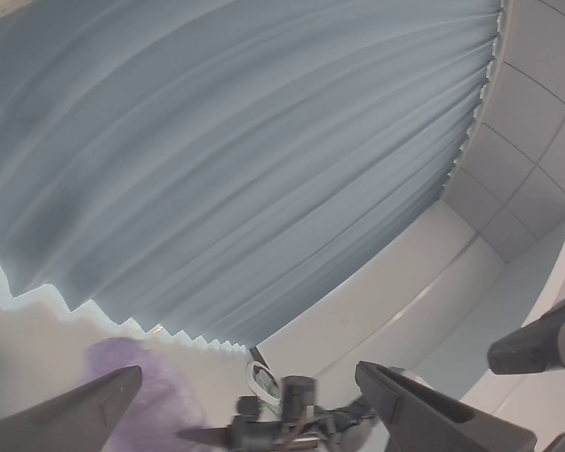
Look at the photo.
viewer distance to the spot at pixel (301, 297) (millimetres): 1743
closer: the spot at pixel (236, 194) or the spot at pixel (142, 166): spot at pixel (142, 166)
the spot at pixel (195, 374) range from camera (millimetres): 1000
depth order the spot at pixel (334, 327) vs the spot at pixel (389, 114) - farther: spot at pixel (334, 327)
